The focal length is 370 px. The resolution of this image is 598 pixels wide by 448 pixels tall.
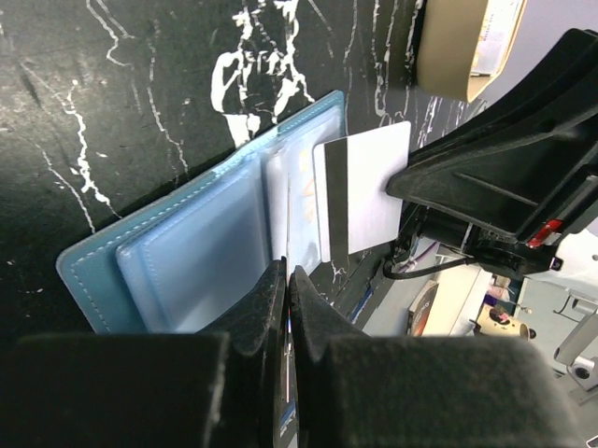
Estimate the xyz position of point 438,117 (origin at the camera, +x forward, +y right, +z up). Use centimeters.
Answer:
(40.6, 16.3, 12.2)

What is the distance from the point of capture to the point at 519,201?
0.664 feet

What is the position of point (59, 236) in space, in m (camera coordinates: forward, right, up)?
(0.098, -0.063, -0.003)

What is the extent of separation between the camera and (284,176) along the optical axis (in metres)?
0.162

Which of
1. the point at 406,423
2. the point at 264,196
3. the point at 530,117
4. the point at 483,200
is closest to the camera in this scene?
the point at 406,423

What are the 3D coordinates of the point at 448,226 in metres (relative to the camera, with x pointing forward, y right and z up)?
(0.439, 0.187, 0.000)

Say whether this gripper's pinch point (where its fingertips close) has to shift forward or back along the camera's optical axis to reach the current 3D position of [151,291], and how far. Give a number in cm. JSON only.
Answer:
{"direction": "back", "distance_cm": 2.9}

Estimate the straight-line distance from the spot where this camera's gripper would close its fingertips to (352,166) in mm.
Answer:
75

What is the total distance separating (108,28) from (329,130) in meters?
0.117

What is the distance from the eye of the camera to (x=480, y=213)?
0.213 m

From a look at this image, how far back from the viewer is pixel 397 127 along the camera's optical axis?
18.5 centimetres

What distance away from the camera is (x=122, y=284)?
0.116 m

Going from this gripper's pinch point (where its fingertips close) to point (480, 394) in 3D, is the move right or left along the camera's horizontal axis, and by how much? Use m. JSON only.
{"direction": "right", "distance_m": 0.018}

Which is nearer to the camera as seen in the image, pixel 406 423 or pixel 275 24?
pixel 406 423

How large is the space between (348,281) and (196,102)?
0.799 feet

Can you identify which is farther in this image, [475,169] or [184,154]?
[475,169]

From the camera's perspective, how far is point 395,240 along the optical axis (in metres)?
0.411

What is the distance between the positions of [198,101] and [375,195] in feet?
0.393

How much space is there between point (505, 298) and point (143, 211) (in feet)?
11.332

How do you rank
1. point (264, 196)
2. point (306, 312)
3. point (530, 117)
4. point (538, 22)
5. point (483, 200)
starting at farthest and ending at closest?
point (538, 22)
point (483, 200)
point (530, 117)
point (264, 196)
point (306, 312)

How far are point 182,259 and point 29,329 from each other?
47 mm

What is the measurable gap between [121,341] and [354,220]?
19.2 centimetres

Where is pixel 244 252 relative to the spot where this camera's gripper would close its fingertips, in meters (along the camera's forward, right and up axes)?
(0.009, -0.019, 0.008)

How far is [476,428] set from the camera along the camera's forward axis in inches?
1.16

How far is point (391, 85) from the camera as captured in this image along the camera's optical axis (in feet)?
0.850

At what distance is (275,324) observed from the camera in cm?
8.9
